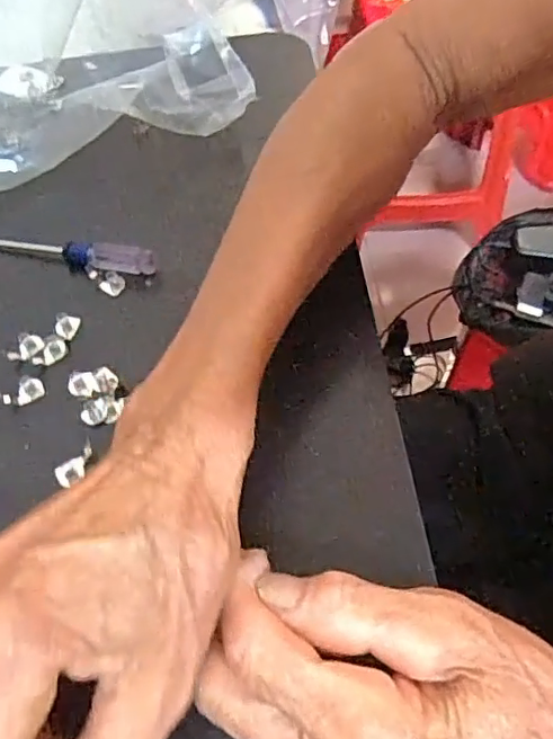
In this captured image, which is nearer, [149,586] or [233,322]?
[149,586]

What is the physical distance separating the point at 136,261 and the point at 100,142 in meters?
0.104

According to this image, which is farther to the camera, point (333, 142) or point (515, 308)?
point (515, 308)

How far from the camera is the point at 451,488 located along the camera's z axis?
47.7 cm

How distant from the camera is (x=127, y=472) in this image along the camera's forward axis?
7.37 inches

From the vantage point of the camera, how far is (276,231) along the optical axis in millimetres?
239

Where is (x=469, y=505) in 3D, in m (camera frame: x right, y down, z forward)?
(0.135, 0.095, 0.470)

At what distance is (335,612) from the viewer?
7.42 inches

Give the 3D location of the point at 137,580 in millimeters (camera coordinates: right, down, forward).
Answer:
(-37, 55, 166)

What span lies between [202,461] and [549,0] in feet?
0.681

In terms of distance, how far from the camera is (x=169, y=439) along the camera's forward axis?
0.193 metres

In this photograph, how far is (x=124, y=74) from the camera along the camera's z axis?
42.0 centimetres

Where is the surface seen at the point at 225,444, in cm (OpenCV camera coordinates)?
(-1.6, 2.3, 19.5)

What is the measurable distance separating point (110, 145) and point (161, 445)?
258mm

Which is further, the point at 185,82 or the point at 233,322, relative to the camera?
the point at 185,82

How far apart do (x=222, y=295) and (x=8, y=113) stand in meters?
0.288

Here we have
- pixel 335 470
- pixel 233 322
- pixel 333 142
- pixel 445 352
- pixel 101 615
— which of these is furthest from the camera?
pixel 445 352

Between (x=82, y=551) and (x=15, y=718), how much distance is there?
39 millimetres

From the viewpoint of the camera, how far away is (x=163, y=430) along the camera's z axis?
0.644ft

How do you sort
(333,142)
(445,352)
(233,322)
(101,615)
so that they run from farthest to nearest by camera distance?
(445,352)
(333,142)
(233,322)
(101,615)

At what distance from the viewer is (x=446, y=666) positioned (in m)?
0.183

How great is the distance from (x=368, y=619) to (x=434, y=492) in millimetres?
305

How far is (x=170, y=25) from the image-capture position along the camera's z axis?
393 mm
